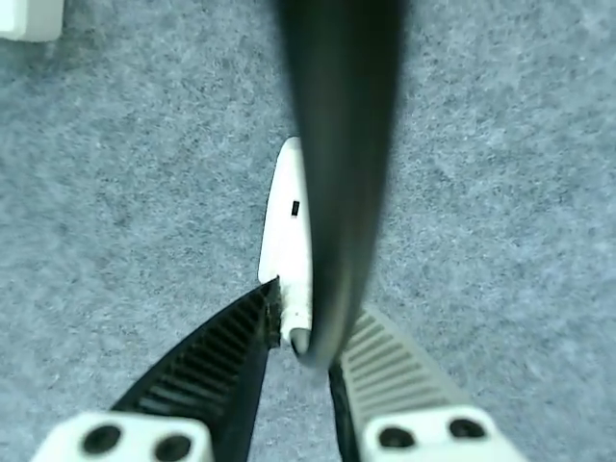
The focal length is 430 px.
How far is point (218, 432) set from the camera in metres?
0.079

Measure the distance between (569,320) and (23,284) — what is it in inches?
6.38

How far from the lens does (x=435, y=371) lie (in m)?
0.092

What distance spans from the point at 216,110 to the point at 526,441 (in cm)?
17.6

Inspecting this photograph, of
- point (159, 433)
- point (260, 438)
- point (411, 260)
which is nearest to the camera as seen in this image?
point (159, 433)

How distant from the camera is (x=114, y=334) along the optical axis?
0.459 ft

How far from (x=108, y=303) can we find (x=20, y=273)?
0.082 feet

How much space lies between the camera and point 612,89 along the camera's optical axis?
0.092 metres

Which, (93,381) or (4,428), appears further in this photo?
(4,428)

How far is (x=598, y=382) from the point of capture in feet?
0.496

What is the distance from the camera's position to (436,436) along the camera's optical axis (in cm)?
7.4

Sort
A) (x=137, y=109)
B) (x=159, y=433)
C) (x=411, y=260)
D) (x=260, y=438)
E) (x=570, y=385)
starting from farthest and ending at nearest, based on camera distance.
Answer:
1. (x=260, y=438)
2. (x=570, y=385)
3. (x=411, y=260)
4. (x=137, y=109)
5. (x=159, y=433)

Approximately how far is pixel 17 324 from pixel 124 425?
0.295 ft

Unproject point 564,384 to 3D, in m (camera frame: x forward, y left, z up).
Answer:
(0.152, -0.090, -0.054)

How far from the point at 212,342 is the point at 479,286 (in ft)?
0.246

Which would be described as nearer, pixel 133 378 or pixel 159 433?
pixel 159 433

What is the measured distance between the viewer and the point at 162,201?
109mm

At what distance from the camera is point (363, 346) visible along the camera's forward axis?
101mm

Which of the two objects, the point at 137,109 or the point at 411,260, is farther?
the point at 411,260

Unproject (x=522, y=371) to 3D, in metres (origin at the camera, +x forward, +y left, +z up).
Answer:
(0.148, -0.072, -0.047)

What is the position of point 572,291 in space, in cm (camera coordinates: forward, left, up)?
(12.4, -7.5, -1.7)

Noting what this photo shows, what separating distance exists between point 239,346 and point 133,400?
2.5cm

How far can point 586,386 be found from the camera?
153mm
